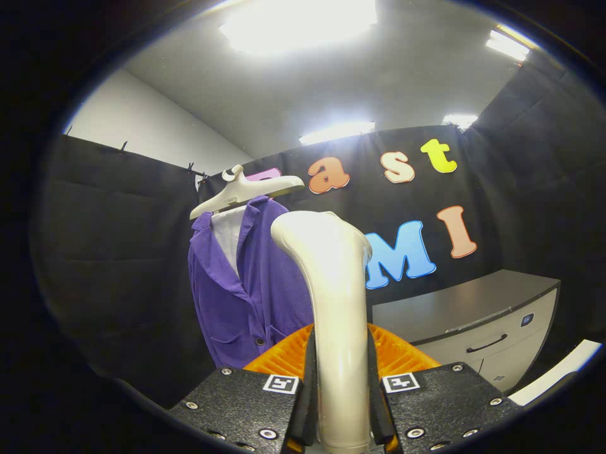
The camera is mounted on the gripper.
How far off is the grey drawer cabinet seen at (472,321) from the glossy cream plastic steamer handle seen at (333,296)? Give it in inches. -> roughly 16.3 inches
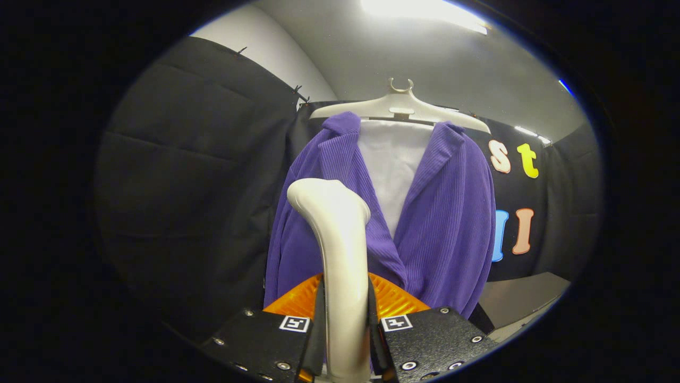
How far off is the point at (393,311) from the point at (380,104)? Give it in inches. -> roughly 14.7 inches
